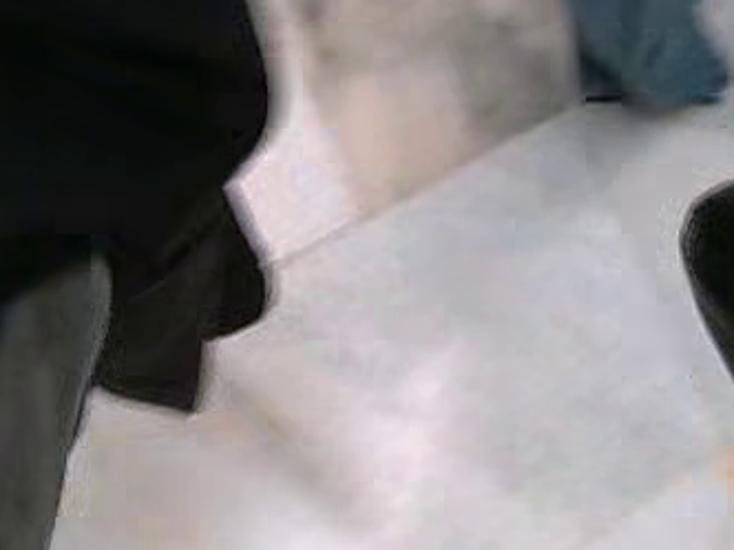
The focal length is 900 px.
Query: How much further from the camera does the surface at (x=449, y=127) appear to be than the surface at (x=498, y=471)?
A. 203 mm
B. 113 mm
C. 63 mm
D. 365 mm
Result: B
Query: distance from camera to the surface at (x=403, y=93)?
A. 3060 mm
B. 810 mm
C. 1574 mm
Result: B
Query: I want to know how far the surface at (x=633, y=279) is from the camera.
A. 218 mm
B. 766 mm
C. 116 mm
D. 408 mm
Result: B
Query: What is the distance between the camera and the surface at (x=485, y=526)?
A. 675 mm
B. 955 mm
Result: A
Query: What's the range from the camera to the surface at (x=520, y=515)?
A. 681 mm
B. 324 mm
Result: A
